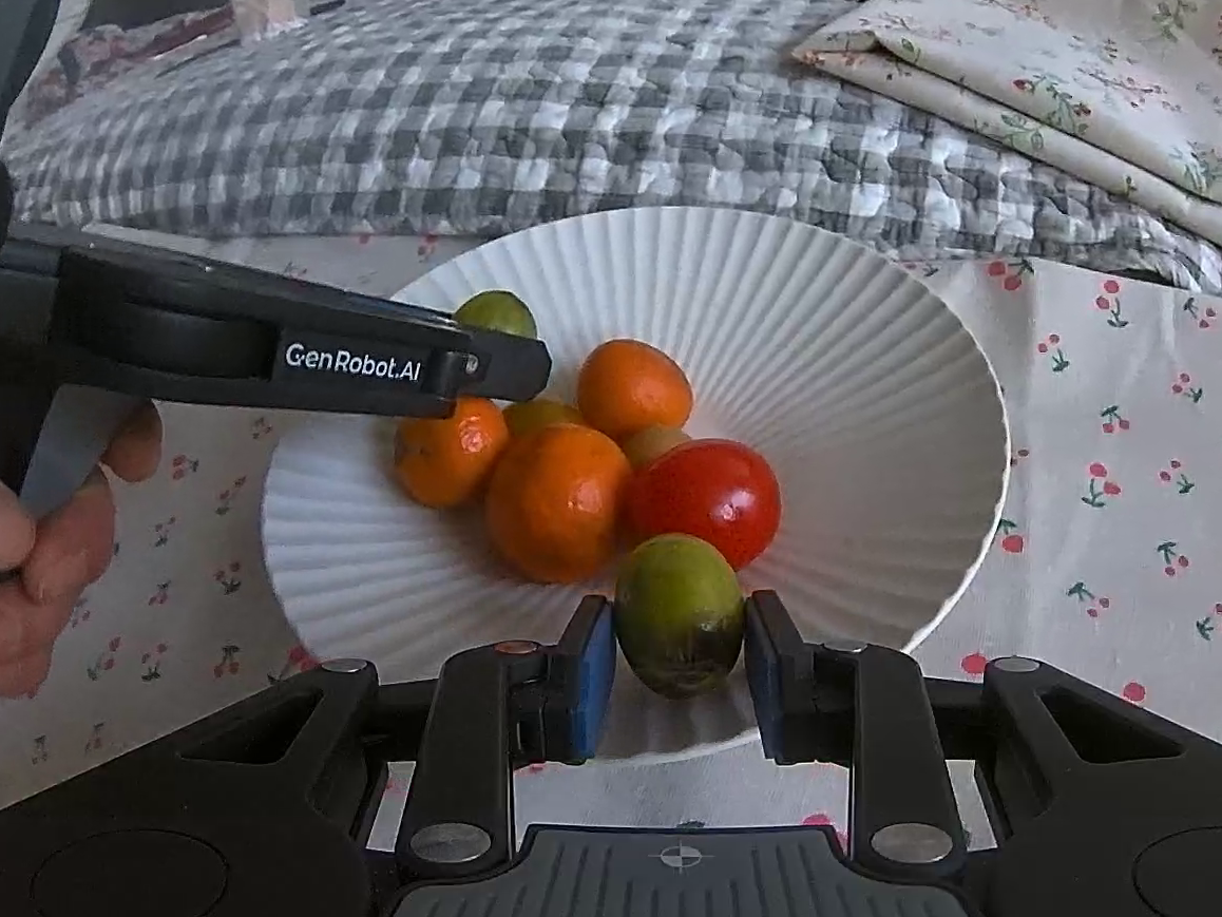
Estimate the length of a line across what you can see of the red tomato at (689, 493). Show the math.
Physical size ≈ 3.8 cm
Edges: (633, 477), (778, 518)
Apparent size = √((778 - 633)² + (518 - 477)²) = 151 px
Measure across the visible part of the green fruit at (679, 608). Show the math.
Physical size ≈ 2.9 cm
Edges: (679, 534), (679, 699)
Apparent size = 699 - 534 = 165 px
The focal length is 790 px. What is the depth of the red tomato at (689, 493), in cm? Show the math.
Distance from the camera = focal length × physical size / apparent size = 790 × 3.8 / 151 = 19.9 cm
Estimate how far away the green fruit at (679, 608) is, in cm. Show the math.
Distance from the camera = focal length × physical size / apparent size = 790 × 2.9 / 165 = 13.9 cm
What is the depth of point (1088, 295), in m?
0.26
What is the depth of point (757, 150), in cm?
32.5
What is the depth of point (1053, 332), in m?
0.26
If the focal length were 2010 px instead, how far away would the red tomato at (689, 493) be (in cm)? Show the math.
Distance from the camera = focal length × physical size / apparent size = 2010 × 3.8 / 151 = 50.6 cm
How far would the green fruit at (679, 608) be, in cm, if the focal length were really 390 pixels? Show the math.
Distance from the camera = focal length × physical size / apparent size = 390 × 2.9 / 165 = 6.9 cm
